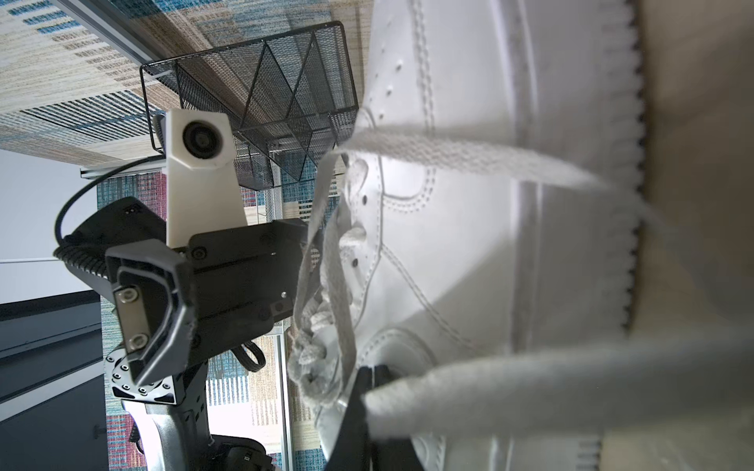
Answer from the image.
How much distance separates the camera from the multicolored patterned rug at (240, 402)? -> 0.784 m
